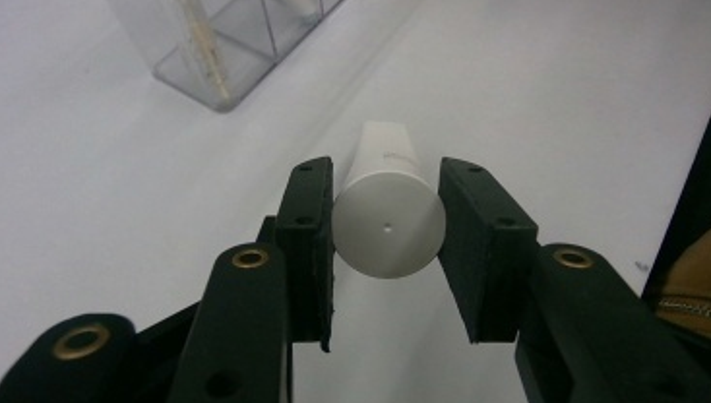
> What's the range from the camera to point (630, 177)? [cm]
18.7
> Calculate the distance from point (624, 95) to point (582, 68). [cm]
2.5
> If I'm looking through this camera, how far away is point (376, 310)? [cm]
16.4
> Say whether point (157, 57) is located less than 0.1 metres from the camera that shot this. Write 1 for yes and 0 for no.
0
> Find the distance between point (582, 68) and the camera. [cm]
21.9
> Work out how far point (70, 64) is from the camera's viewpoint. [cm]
24.1
